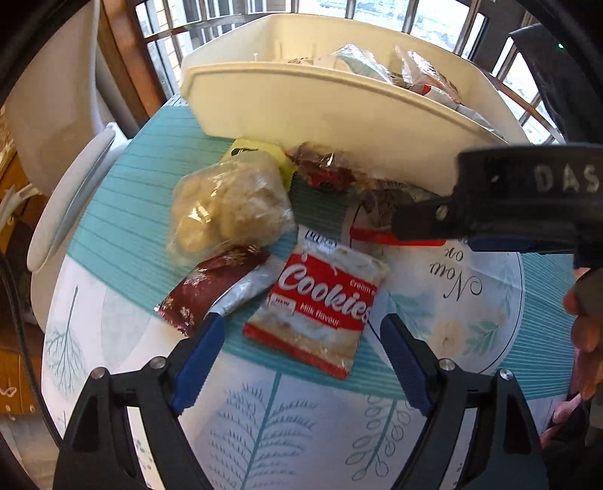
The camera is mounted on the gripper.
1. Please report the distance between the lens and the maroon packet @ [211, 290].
About 12.9 centimetres
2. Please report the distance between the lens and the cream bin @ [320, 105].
About 13.5 centimetres
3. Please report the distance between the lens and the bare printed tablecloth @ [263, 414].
About 12.2 centimetres
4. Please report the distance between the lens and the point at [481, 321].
About 14.2 centimetres
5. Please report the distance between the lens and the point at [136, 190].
About 18.0 centimetres
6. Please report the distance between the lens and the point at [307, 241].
About 14.4 centimetres
